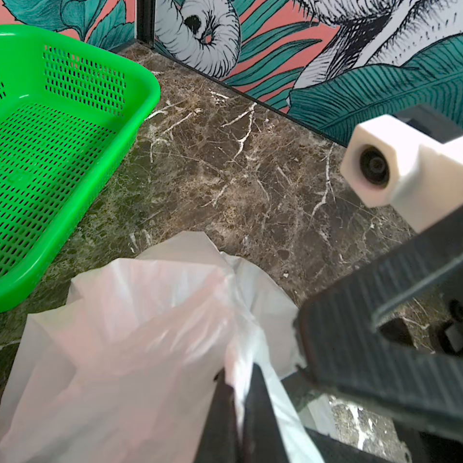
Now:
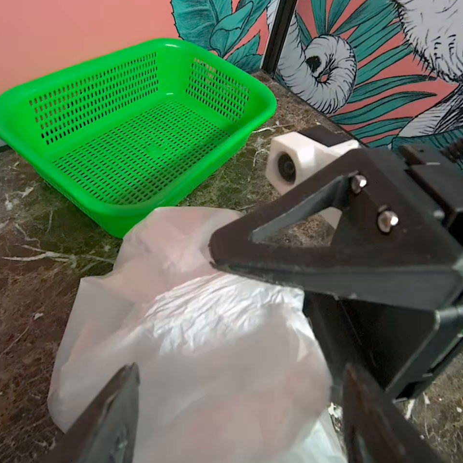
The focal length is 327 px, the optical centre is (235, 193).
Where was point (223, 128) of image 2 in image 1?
[105, 125]
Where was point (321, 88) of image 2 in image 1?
[208, 51]
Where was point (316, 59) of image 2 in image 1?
[195, 18]
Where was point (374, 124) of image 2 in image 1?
[268, 80]
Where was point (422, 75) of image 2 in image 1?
[305, 21]
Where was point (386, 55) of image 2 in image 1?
[266, 4]
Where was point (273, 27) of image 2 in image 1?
out of view
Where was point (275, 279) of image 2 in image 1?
moved
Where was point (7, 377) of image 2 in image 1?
out of view
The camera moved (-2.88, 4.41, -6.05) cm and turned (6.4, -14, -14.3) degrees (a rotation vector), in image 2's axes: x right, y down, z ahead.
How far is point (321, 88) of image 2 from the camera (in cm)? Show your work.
Match in image 1: (208, 51)
Lens distortion: small, but non-square pixels can throw off triangulation
Estimated depth ≈ 82.5 cm
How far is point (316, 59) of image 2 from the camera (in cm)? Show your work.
Match in image 1: (195, 18)
Lens distortion: small, but non-square pixels can throw off triangulation
Estimated depth ≈ 80.7 cm
